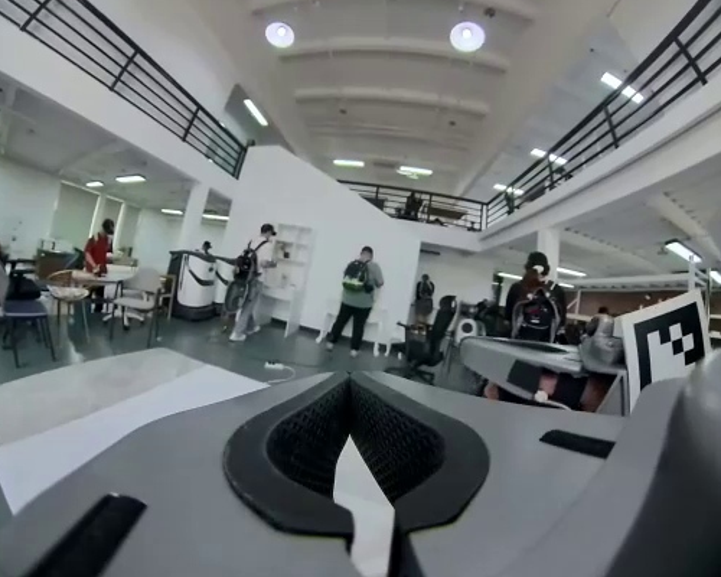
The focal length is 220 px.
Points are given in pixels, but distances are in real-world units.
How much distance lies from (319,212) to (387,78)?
3.99 metres

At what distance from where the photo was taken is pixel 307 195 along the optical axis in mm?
3708

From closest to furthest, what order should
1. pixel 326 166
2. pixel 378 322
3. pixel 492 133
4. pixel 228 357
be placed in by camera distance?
pixel 228 357
pixel 378 322
pixel 492 133
pixel 326 166

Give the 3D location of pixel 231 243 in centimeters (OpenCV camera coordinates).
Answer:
(-250.4, -85.3, 374.7)

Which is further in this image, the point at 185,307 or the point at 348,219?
the point at 348,219

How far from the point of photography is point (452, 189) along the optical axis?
763.6 cm

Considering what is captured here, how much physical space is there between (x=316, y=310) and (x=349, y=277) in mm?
1017

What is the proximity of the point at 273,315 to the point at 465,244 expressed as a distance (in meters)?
4.57

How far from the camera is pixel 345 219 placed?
372.4 centimetres

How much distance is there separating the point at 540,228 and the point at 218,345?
15.566ft

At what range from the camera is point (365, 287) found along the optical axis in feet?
10.43

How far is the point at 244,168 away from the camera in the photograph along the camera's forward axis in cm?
376.1

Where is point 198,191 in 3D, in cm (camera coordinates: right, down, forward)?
(-283.8, -167.0, 299.4)

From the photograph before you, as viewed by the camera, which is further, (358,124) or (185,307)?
(358,124)

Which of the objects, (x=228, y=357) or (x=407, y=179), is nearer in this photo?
(x=228, y=357)

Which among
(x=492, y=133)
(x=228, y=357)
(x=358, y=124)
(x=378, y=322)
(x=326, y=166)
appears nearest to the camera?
(x=228, y=357)

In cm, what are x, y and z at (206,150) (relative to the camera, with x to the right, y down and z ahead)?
(-300.7, -267.7, 317.9)

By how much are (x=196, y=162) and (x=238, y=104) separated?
3.26m

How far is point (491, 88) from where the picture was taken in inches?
140.32

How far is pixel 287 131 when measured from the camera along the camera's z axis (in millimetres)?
5043

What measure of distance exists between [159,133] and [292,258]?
2925mm

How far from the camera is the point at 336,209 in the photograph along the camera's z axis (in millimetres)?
3716

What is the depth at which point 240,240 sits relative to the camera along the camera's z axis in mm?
3742
